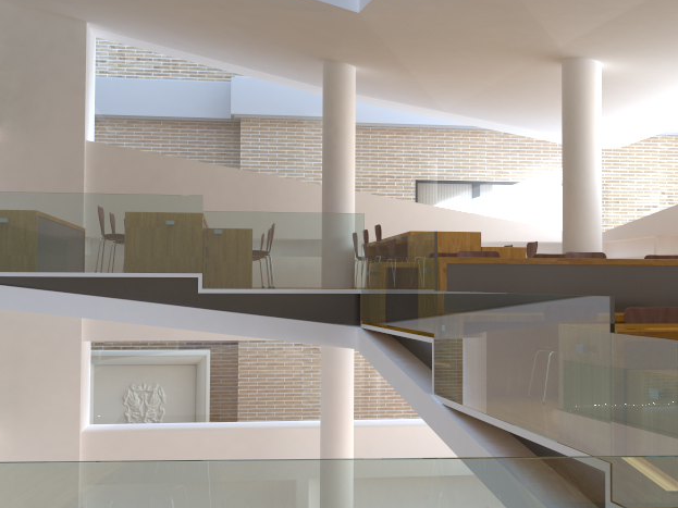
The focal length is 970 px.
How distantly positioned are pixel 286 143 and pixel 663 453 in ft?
36.0

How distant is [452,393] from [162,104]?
878 centimetres

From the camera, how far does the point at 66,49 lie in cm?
1374

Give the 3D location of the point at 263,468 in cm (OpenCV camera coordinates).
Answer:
(-25, 72, 327)

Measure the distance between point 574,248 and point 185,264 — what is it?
4.10m

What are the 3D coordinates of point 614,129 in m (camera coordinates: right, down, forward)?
(3.99, -1.80, 13.81)

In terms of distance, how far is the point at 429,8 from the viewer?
921cm

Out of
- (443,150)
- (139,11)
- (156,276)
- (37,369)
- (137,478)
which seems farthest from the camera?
(443,150)

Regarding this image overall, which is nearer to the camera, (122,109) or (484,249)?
(484,249)

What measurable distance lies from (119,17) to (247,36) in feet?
6.48

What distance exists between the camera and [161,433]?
13.8 m

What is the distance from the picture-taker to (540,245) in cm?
1482

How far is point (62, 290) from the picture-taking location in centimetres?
966

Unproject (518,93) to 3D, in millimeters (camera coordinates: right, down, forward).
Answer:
(2333, -2092, 12431)

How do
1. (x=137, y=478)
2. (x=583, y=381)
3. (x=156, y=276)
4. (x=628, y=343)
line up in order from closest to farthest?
(x=137, y=478) < (x=628, y=343) < (x=583, y=381) < (x=156, y=276)

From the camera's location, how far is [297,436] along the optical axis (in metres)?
14.1

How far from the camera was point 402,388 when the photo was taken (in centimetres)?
794

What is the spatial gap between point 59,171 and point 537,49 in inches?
276

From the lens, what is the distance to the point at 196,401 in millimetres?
14150

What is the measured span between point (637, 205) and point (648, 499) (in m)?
10.6

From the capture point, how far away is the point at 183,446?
45.5ft

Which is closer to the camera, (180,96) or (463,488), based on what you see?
(463,488)
